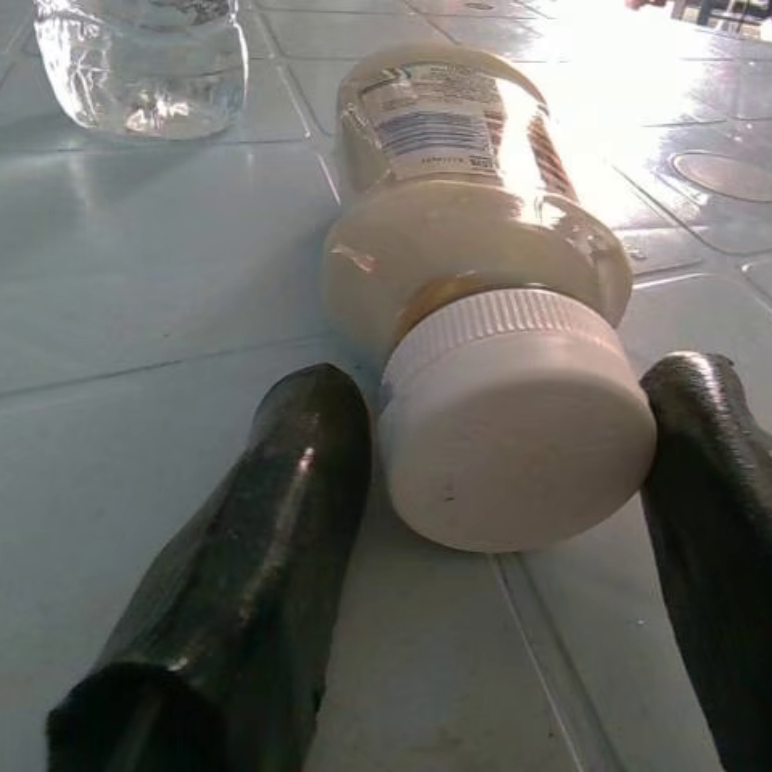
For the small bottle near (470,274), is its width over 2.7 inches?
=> no
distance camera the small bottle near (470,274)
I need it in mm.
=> 98
